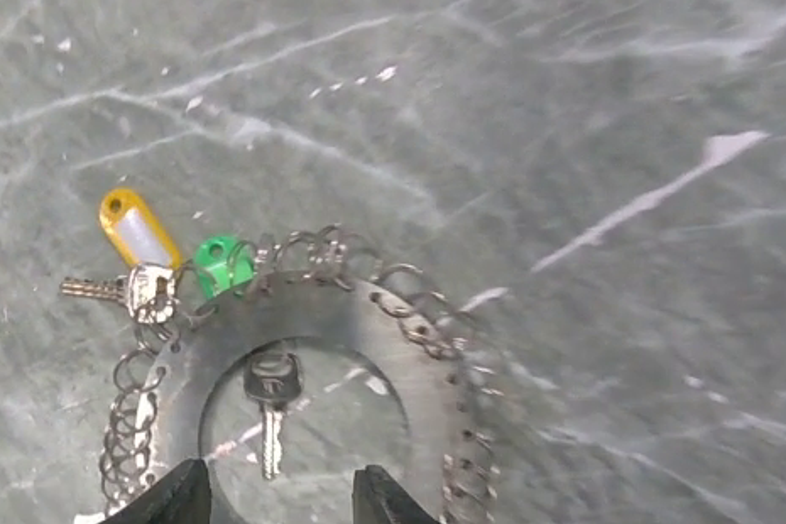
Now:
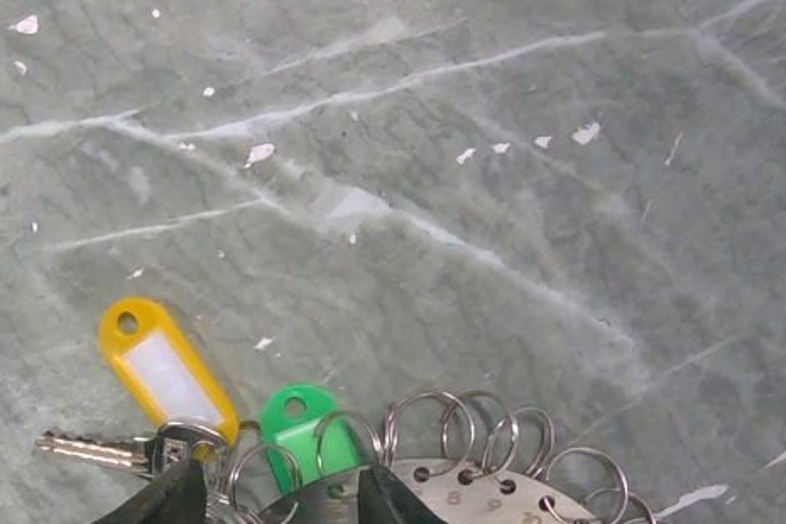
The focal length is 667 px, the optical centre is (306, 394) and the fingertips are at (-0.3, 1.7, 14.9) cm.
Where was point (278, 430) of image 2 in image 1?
[205, 264]
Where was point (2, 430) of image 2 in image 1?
[39, 281]
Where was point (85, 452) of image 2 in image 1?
[88, 291]
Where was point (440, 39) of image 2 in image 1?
[296, 30]
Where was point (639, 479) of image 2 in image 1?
[443, 285]
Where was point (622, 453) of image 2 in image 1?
[431, 269]
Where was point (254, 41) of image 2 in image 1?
[190, 41]
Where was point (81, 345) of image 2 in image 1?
[89, 224]
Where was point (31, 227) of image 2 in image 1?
[62, 157]
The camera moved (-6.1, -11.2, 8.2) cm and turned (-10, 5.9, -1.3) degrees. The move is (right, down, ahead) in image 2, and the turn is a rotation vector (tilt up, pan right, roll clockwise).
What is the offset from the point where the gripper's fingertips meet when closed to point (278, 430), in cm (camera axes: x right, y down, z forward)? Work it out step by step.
Match in image 1: (205, 264)
Lens distortion: small
With the camera's turn undone = (205, 264) rotated by (10, -5.9, 1.3) degrees = (131, 130)
Shift in y = 130 - 430 = -300 px
Pixels from centre = 130 - 394 = -264 px
Depth = (focal length * move down - pixels from centre * move ahead) / shift = (667 * (-11.2) - (-264) * 8.2) / (-300) = (-7470.4 - (-2164.8)) / (-300) = -5305.6 / (-300) = 17.7 cm
Right of the camera = (x - centre x) * depth / focal length = (278 - 306) * 17.7 / 667 = -0.7 cm
Down from the camera = (y - centre y) * depth / focal length = (430 - 394) * 17.7 / 667 = 1.0 cm
From the fingertips = (right, down, depth) - fingertips = (-0.7, 1.0, 17.7) - (-0.3, 1.7, 14.9) = (-0.4, -0.7, 2.8) cm
Between the fingers? no
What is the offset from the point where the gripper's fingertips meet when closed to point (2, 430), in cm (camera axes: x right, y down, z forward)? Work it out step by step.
Match in image 1: (39, 281)
Lens distortion: small
With the camera's turn undone = (39, 281) rotated by (10, -5.9, 1.3) degrees = (-56, 139)
Shift in y = 139 - 430 = -291 px
Pixels from centre = 139 - 394 = -255 px
Depth = (focal length * move down - pixels from centre * move ahead) / shift = (667 * (-11.2) - (-255) * 8.2) / (-291) = (-7470.4 - (-2091)) / (-291) = -5379.4 / (-291) = 18.5 cm
Right of the camera = (x - centre x) * depth / focal length = (2 - 306) * 18.5 / 667 = -8.4 cm
Down from the camera = (y - centre y) * depth / focal length = (430 - 394) * 18.5 / 667 = 1.0 cm
From the fingertips = (right, down, depth) - fingertips = (-8.4, 1.0, 18.5) - (-0.3, 1.7, 14.9) = (-8.1, -0.7, 3.6) cm
Between the fingers? no
